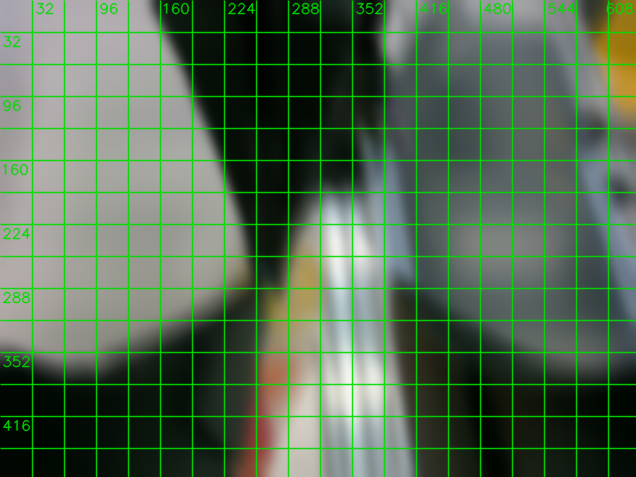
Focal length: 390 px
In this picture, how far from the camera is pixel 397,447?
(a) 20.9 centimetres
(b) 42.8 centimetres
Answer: b
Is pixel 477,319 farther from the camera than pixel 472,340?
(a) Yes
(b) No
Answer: a
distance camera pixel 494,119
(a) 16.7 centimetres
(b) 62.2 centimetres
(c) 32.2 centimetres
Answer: b
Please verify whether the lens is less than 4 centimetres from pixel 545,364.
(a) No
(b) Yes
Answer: a
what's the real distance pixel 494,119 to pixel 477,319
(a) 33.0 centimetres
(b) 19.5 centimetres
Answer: a
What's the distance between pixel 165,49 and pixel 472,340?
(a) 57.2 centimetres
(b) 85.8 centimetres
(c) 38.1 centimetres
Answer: a
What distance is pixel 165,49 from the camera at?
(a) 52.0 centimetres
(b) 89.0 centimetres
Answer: a
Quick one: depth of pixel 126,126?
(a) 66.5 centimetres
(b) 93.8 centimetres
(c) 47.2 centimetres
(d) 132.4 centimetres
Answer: c
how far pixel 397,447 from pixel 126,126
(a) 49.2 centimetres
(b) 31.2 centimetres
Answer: a
